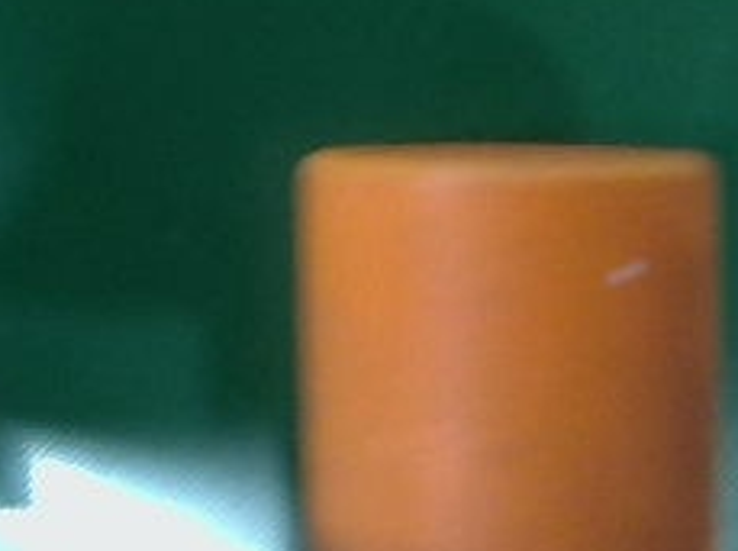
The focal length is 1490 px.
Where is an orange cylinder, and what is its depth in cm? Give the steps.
Position in the image: (504, 301)
Edges: (308, 515), (711, 513)
Size in the image = √((711 - 308)² + (515 - 513)²) = 403 px
Physical size ≈ 4.3 cm
Depth = focal length × physical size / size in the image = 1490 × 4.3 / 403 = 15.9 cm
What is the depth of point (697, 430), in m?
0.156
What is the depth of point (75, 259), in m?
0.185
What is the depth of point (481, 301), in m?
0.151
